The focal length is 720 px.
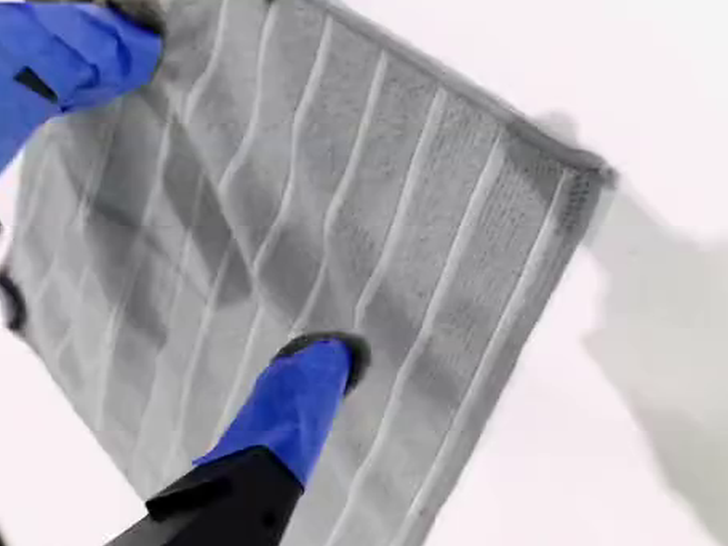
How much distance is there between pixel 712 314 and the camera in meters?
0.18

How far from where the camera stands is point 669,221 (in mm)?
185

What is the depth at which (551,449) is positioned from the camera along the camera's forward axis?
216 millimetres

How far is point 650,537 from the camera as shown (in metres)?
0.20

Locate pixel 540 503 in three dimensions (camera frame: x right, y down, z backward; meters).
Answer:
(0.055, 0.072, -0.223)

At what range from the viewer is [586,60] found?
18.9 cm

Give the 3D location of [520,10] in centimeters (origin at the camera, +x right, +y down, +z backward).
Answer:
(4.2, -7.1, -19.4)

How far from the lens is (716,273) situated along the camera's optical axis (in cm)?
18.1

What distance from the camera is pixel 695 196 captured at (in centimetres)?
18.1

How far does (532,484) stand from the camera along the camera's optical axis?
22.3 cm

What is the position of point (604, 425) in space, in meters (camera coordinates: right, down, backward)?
(0.069, 0.044, -0.204)

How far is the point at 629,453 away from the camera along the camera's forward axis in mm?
202
